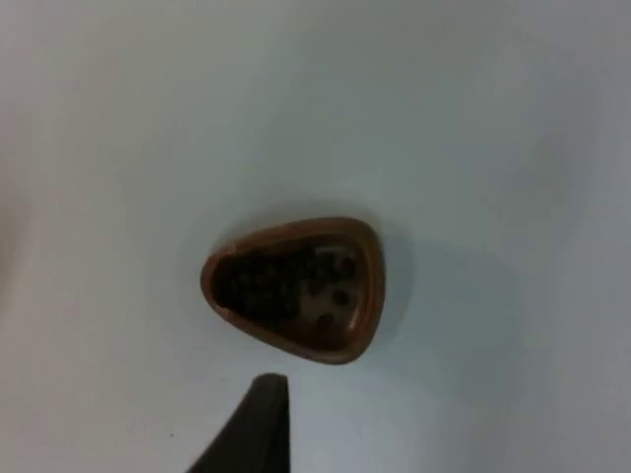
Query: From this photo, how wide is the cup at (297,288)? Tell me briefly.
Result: Around 9.3 centimetres across.
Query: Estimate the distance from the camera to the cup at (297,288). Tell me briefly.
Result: 31.7 centimetres from the camera.
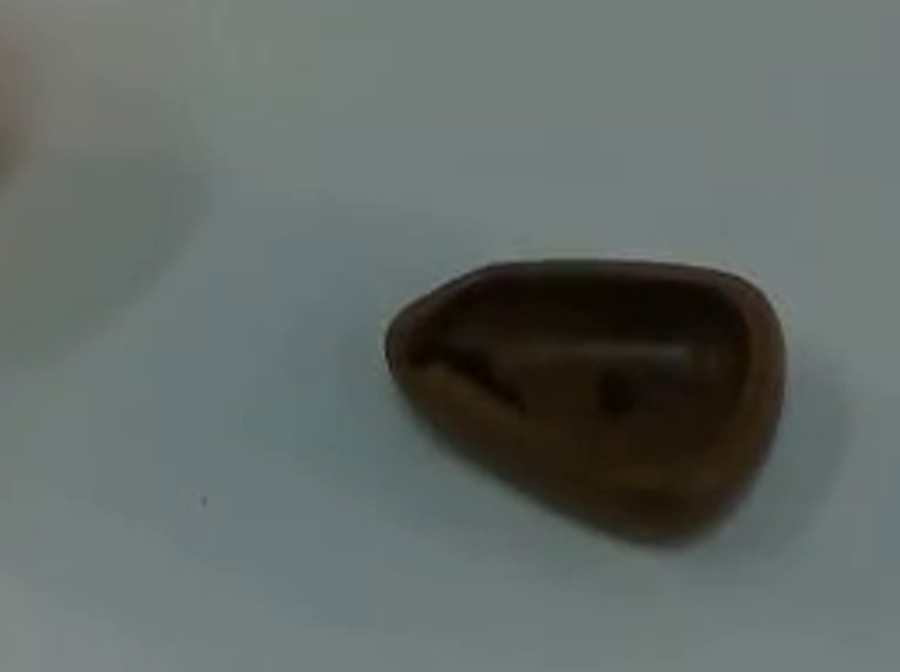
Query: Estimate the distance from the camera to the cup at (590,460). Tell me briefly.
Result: 48.5 centimetres from the camera.
